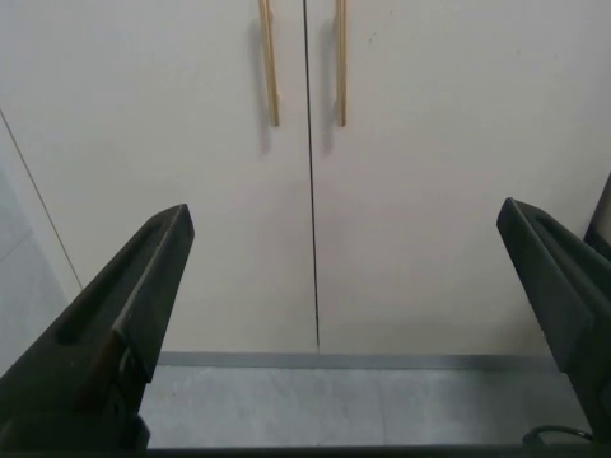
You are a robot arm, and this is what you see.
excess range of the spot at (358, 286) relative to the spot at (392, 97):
17 cm
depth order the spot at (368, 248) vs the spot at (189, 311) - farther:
the spot at (189, 311)
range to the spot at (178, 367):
88 cm
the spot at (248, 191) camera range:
59 cm
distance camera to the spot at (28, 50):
50 cm
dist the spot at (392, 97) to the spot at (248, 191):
23 cm
